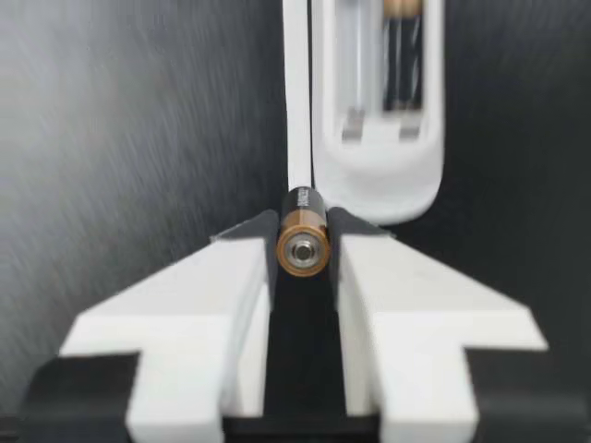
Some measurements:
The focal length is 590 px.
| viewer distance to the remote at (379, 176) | 0.206 meters |
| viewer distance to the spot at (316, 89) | 0.207 meters |
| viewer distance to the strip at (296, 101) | 0.218 meters |
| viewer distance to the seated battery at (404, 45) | 0.195 meters |
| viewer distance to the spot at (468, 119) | 0.219 meters |
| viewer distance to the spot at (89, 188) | 0.227 meters |
